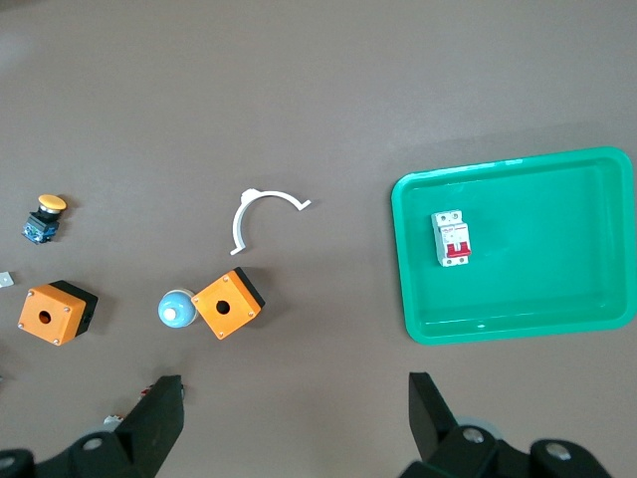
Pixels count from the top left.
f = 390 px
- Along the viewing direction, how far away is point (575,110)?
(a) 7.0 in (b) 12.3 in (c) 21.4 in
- (c) 21.4 in
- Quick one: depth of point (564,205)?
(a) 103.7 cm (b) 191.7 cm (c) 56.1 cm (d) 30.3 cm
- (c) 56.1 cm
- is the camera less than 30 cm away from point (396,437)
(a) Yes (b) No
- (b) No
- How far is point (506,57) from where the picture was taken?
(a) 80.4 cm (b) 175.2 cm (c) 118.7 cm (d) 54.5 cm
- (d) 54.5 cm
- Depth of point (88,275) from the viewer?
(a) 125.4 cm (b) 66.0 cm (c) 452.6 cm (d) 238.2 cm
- (b) 66.0 cm
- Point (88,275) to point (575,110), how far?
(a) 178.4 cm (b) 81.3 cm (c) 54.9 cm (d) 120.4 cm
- (b) 81.3 cm
